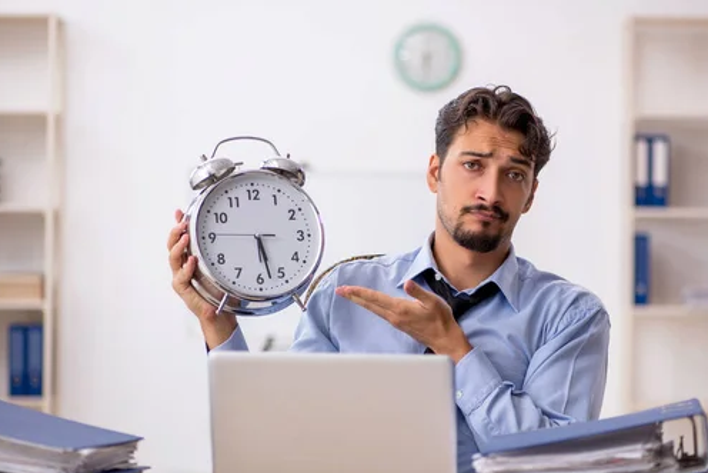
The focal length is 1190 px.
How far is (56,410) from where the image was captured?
4700 millimetres

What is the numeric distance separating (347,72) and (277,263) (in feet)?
10.0

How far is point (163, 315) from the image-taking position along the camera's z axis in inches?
185

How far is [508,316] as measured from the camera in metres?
2.21

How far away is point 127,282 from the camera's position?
15.4 ft

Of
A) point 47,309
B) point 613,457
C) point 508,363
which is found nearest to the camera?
point 613,457

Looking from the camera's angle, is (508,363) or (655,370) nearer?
(508,363)

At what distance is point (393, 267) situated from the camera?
7.73 ft

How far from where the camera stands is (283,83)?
15.4ft

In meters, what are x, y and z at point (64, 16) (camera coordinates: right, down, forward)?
(-1.14, -0.87, 4.72)

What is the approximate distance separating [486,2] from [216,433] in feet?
11.5

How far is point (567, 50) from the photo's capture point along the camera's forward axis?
4681 millimetres

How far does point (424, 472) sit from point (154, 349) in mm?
3371

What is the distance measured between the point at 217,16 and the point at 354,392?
3500 mm

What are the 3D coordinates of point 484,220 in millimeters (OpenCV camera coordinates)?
(237, -28, 2151)

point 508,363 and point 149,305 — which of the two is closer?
point 508,363

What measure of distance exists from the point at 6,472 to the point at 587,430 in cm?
71

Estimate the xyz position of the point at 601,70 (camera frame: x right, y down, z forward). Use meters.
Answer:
(0.98, -0.65, 4.68)

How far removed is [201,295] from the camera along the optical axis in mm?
1738

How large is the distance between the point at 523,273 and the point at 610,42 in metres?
2.63

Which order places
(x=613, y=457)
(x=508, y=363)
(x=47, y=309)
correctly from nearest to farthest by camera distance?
(x=613, y=457) → (x=508, y=363) → (x=47, y=309)

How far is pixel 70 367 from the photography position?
186 inches
